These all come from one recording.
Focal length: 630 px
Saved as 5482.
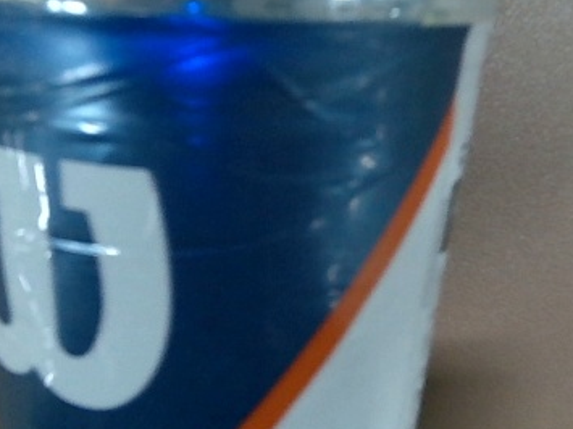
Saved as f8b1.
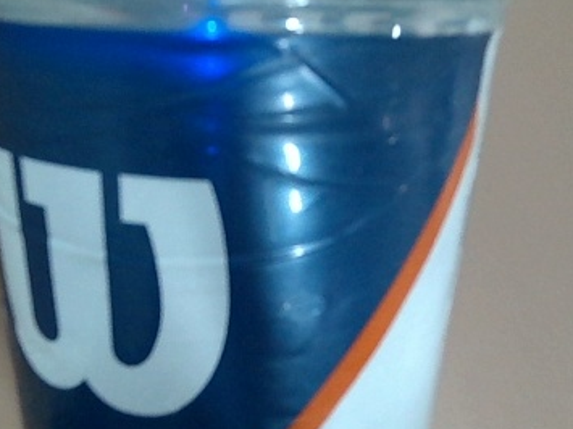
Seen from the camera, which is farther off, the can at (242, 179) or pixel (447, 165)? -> pixel (447, 165)
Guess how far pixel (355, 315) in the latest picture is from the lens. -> 102 millimeters
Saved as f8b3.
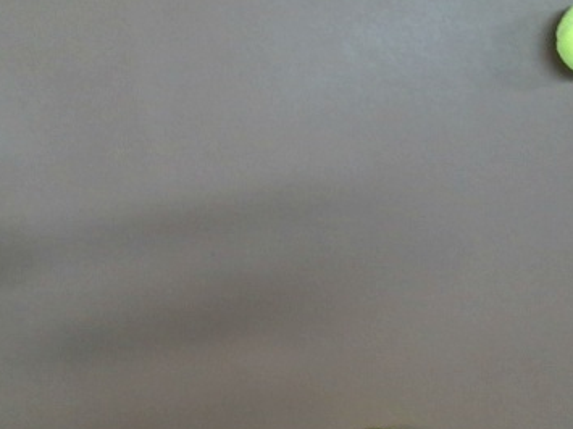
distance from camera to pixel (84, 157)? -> 616 millimeters
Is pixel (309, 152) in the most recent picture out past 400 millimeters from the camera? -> yes
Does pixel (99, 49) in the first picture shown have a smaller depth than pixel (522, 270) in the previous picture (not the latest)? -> yes
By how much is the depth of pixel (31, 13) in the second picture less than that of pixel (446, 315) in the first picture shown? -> 53 millimeters
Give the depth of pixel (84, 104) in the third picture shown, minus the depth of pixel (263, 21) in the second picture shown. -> 517 millimeters
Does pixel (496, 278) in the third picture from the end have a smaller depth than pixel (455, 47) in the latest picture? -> yes
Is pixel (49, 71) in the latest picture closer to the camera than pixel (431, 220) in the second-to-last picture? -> no
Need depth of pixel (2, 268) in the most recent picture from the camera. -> 643 millimeters
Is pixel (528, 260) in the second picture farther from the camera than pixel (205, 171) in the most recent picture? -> no
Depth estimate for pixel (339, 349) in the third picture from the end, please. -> 93 millimeters
